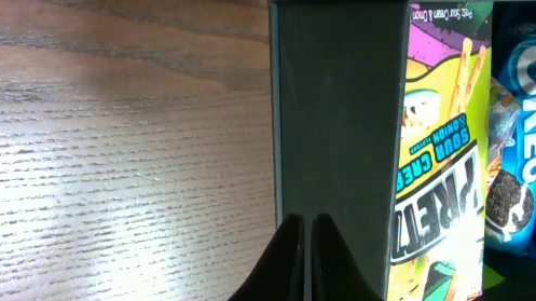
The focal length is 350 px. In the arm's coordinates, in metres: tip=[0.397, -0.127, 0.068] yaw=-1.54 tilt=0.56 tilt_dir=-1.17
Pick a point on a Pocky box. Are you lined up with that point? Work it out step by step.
Pocky box: pixel (438, 220)
Spot straight below the gripper: (217, 141)
Gap right in the image ~ 0.074 m
Gap up in the image ~ -0.027 m
Image right, in the arm's axes = (cos(yaw), sin(yaw)) = (cos(-1.54), sin(-1.54)) = (0.031, -1.000)
Image up, in the arm's axes = (-sin(yaw), cos(yaw)) = (1.000, 0.031)
Move = gap right * image right + gap up * image up = 0.074 * (0.031, -1.000) + (-0.027) * (1.000, 0.031) = (-0.025, -0.075) m
Target = tip + move = (0.397, -0.127) + (-0.025, -0.075) = (0.372, -0.202) m
Distance to move = sqrt((-0.025)**2 + (-0.075)**2) = 0.079 m
Lined up (within 0.02 m)? 0.079 >= 0.02, so no
